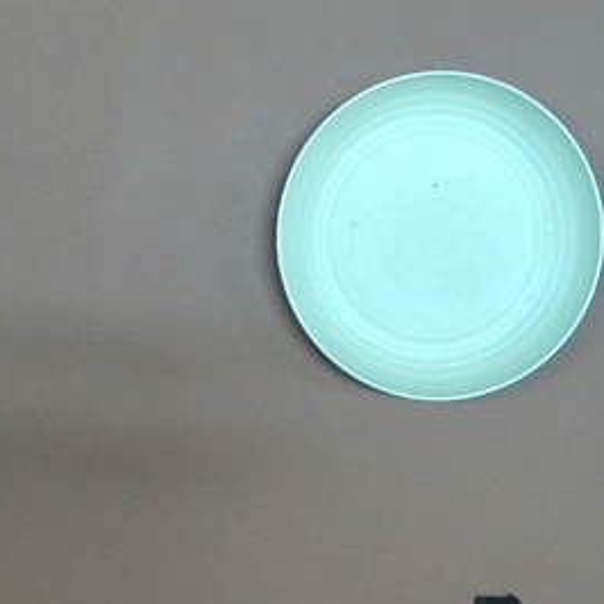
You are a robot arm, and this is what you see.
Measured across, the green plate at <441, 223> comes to 22.5 centimetres.
